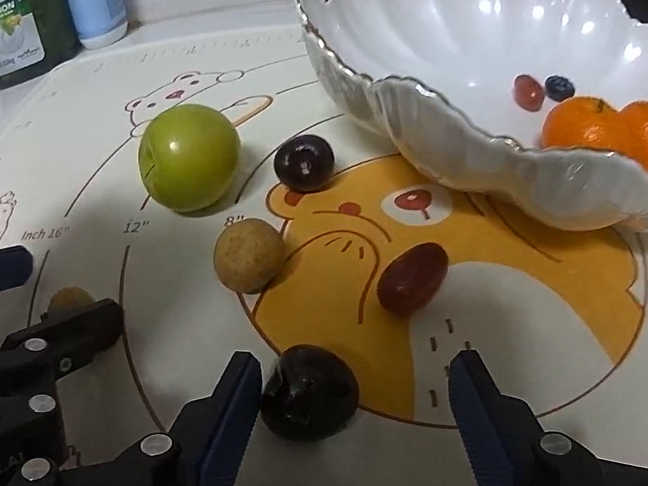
<question>Tell me the width of the dark round fruit located at [310, 399] in the real world.</question>
<answer>2.6 cm</answer>
<question>Give the 3D distance separating the dark round fruit located at [310, 399] and the bowl located at [419, 56].</question>
<answer>25.0 cm</answer>
<question>I'm trying to figure out if the bowl or the dark round fruit located at [310, 399] is closer to the camera. Which?</question>
<answer>the dark round fruit</answer>
